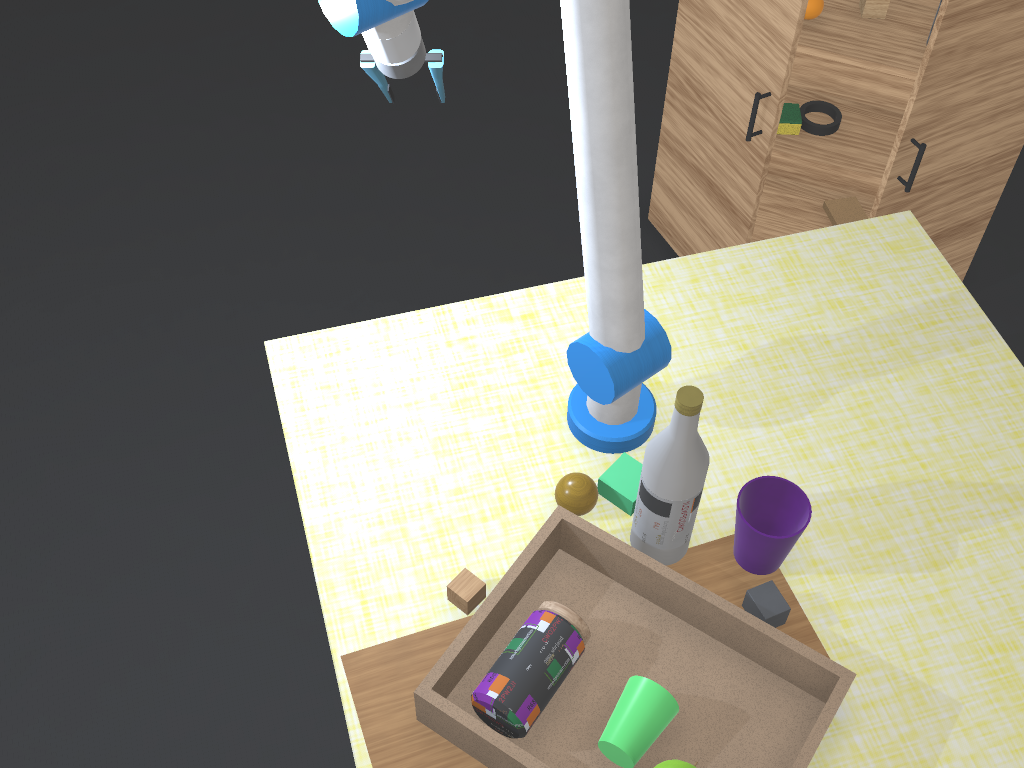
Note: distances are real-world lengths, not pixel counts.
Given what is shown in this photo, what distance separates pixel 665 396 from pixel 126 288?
63.78 inches

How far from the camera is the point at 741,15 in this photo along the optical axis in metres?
2.34

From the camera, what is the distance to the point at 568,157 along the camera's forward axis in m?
3.15

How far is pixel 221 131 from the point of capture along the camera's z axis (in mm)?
3198

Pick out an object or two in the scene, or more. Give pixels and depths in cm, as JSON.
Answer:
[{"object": "ball", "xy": [576, 493], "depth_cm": 153.0}, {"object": "jar", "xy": [531, 669], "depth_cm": 134.9}]

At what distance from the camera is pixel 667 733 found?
1383 mm

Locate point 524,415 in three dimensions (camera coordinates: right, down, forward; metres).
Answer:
(0.017, 0.044, 1.673)

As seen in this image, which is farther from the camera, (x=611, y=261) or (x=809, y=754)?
(x=611, y=261)

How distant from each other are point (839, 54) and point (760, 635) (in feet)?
4.98

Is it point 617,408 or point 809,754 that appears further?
point 617,408

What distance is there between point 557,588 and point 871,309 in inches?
26.95

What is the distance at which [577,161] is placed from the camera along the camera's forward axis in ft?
4.43

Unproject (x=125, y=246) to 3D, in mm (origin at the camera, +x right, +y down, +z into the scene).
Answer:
(-942, -335, 2922)

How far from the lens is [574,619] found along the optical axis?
139.5 centimetres

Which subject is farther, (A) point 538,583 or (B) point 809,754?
(A) point 538,583

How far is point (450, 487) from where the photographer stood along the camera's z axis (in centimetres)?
159.6

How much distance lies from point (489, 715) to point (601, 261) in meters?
0.54

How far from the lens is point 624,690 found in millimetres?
1368
